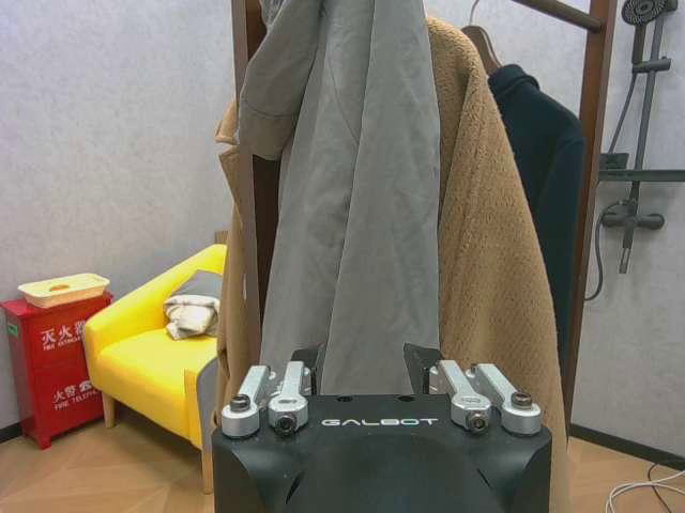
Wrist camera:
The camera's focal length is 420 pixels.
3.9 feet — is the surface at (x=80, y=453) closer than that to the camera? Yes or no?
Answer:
No
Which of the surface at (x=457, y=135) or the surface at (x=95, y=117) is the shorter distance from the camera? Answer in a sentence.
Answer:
Between the surface at (x=457, y=135) and the surface at (x=95, y=117), the one that comes first in depth is the surface at (x=457, y=135).
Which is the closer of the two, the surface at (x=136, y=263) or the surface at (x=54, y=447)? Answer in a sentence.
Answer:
Of the surface at (x=136, y=263) and the surface at (x=54, y=447), the one in front from the camera's view is the surface at (x=54, y=447).
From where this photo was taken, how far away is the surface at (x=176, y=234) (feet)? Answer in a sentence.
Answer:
The picture puts the surface at (x=176, y=234) at a depth of 7.6 feet.
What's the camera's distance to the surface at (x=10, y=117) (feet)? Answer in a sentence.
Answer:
The picture puts the surface at (x=10, y=117) at a depth of 5.4 feet.
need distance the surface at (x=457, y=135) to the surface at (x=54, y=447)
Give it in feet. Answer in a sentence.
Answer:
The estimated distance from the surface at (x=54, y=447) to the surface at (x=457, y=135) is 6.9 feet.
